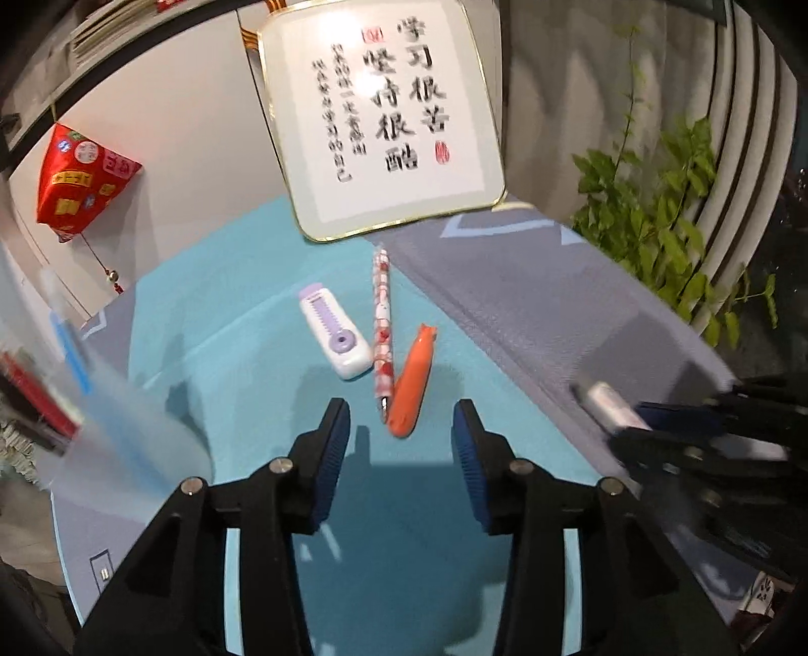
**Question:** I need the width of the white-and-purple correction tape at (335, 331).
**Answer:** Roughly 2.4 centimeters.

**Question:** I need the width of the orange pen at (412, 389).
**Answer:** Roughly 1.6 centimeters.

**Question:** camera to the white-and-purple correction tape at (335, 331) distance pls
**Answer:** Roughly 17.7 centimeters.

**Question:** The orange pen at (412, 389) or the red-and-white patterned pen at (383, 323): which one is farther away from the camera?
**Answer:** The red-and-white patterned pen.

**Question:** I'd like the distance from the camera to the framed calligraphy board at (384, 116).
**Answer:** Roughly 21.6 centimeters.

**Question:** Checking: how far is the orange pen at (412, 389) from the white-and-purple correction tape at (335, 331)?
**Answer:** Roughly 5.7 centimeters.

